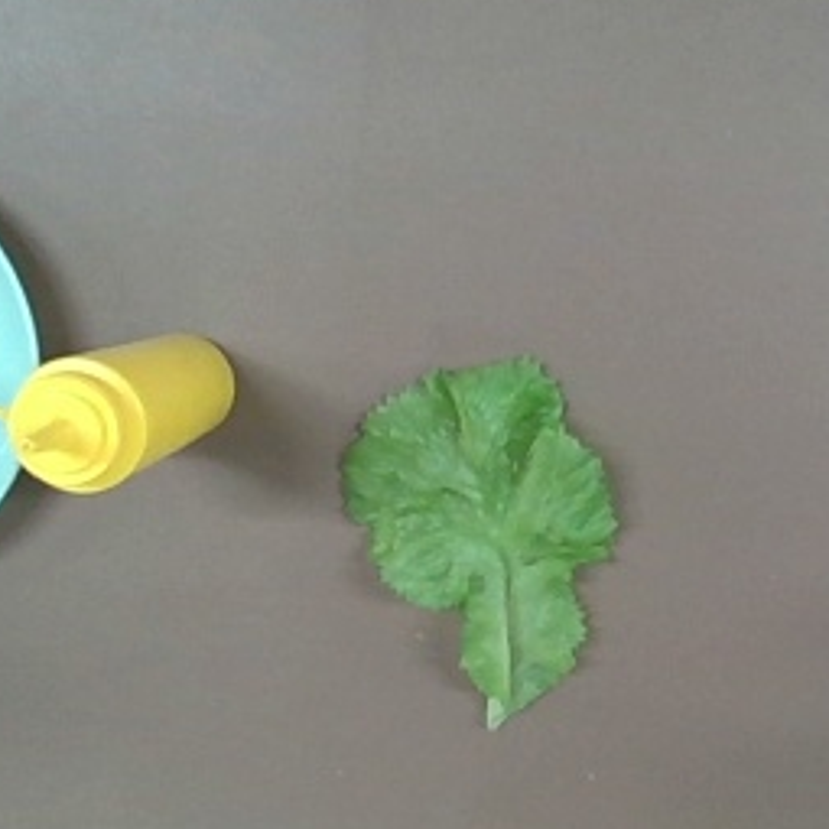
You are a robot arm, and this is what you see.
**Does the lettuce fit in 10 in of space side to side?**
yes

